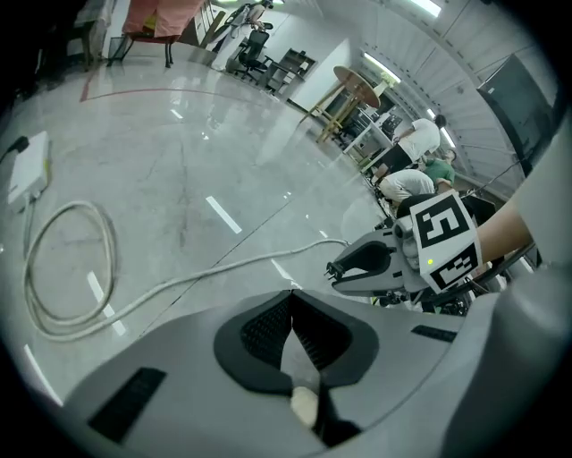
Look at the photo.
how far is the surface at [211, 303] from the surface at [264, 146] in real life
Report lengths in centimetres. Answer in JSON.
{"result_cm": 51.9}

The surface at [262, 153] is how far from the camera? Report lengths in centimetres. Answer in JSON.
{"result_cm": 42.8}

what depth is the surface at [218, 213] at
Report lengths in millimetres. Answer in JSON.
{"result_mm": 224}

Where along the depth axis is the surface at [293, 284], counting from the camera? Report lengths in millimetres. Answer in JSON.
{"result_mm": 237}

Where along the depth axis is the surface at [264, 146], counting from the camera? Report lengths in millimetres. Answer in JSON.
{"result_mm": 472}

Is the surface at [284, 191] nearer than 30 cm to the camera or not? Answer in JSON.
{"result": false}

